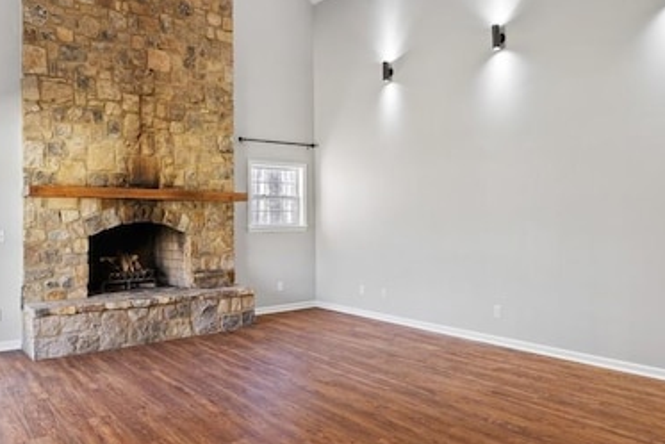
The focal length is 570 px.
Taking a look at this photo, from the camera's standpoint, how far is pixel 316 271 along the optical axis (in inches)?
311

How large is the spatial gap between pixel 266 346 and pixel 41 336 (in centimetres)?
207

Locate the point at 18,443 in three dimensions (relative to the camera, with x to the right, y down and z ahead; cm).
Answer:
(-181, 127, 324)

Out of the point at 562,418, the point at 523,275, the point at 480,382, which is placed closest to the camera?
the point at 562,418

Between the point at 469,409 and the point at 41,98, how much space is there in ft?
16.0

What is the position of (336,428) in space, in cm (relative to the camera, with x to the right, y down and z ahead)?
(2, 125, 349)

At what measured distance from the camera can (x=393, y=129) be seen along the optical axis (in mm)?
6757

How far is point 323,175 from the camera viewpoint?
7.71 m

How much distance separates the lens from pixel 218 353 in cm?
534

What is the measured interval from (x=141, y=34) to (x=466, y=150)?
150 inches

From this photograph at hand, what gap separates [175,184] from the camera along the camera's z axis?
21.4ft

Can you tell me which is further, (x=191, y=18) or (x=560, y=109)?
(x=191, y=18)

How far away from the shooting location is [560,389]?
4263 mm

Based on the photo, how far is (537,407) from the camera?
3887 mm

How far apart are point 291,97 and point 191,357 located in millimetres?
3902

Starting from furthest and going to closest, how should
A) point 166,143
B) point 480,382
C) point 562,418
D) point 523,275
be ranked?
point 166,143 → point 523,275 → point 480,382 → point 562,418

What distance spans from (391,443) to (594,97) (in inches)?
133

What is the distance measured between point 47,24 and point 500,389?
5432 mm

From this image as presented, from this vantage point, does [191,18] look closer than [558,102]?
No

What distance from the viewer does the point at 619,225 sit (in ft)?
15.6

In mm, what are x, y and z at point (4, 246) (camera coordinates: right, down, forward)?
(-3218, 242, 5431)

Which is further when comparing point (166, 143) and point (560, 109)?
point (166, 143)

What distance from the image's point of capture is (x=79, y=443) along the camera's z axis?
3.25 m
